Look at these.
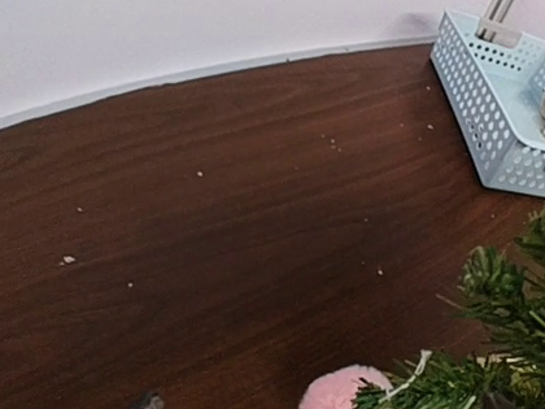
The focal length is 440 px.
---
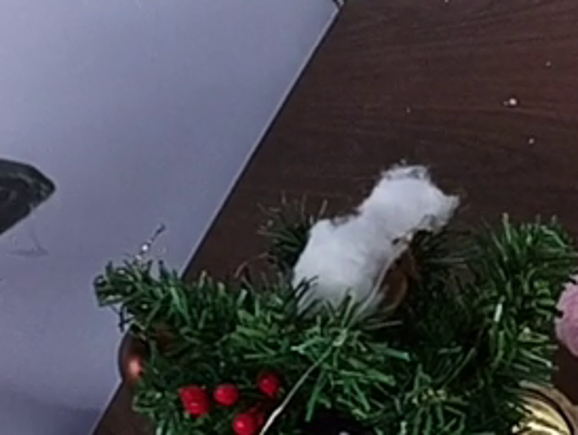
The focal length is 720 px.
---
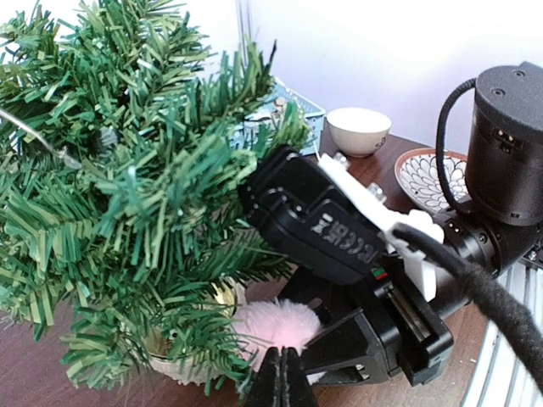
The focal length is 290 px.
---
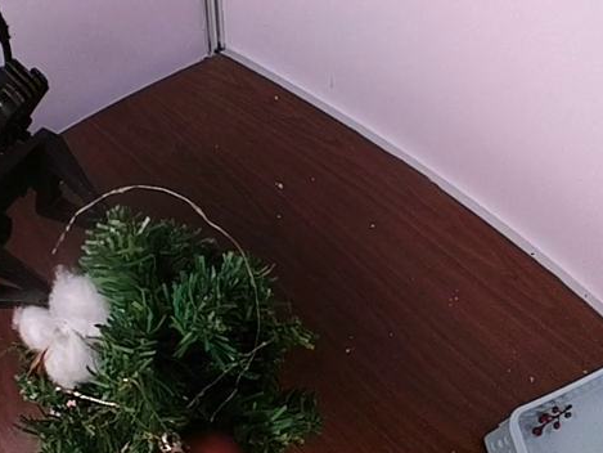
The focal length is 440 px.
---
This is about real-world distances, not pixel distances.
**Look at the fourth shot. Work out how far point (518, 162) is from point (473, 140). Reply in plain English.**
It's about 0.072 meters.

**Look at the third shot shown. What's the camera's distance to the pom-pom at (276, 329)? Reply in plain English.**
0.133 meters, roughly.

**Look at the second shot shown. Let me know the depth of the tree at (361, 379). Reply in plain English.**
Depth: 0.228 meters.

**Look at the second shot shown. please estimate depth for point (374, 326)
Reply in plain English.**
Around 0.238 meters.

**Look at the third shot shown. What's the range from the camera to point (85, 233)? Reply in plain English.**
Roughly 0.095 meters.

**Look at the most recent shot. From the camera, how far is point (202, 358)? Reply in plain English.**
Around 0.196 meters.

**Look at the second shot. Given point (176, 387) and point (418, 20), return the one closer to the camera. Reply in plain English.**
That's point (176, 387).

